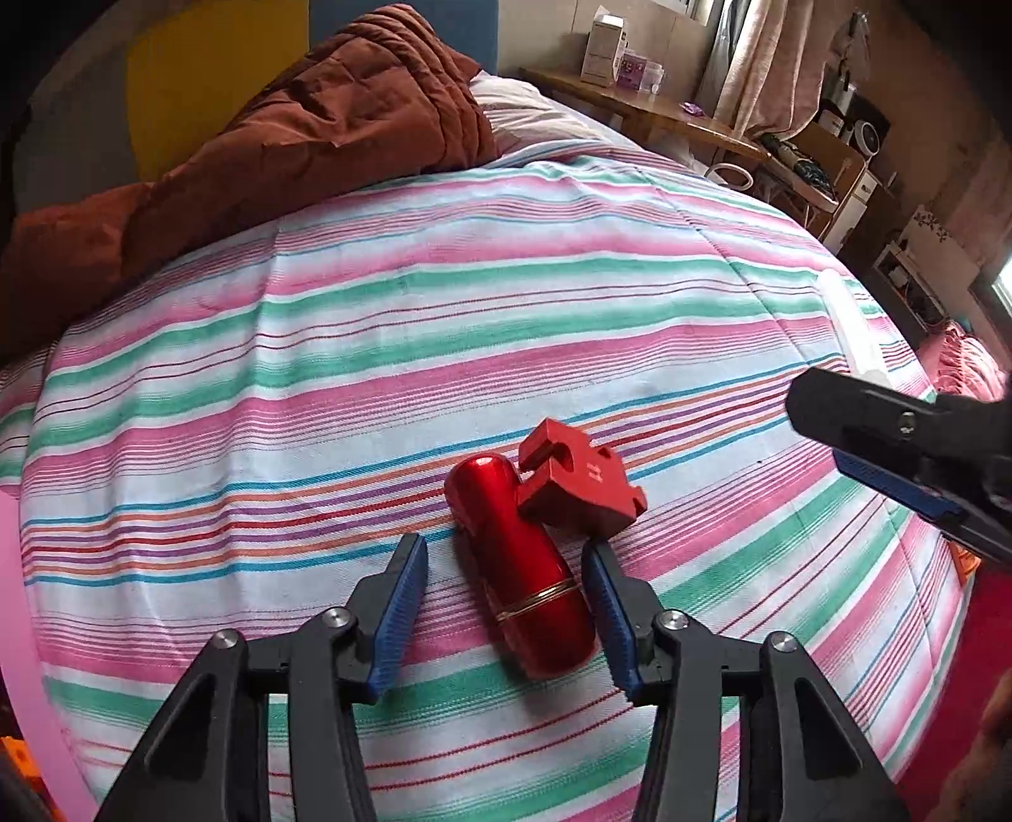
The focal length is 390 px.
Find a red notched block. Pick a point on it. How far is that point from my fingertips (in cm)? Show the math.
Where the fingertips would meet: at (501, 543), depth ≈ 13.1 cm
Red notched block: at (579, 481), depth ≈ 10.8 cm
Ahead = object depth − fingertip depth = 10.8 − 13.1 = -2.3 cm
Right of the fingertips ≈ 2.2 cm
Down from the fingertips ≈ -2.4 cm
Total distance = √(ahead² + right² + down²) = √((-2.3)² + 2.2² + (-2.4)²) = 4.0 cm
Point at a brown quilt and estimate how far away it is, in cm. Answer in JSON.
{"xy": [304, 140], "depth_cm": 18.3}
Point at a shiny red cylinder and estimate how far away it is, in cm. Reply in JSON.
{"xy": [519, 563], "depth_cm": 10.3}
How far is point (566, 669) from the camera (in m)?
0.10
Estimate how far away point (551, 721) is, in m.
0.10
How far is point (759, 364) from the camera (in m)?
0.19
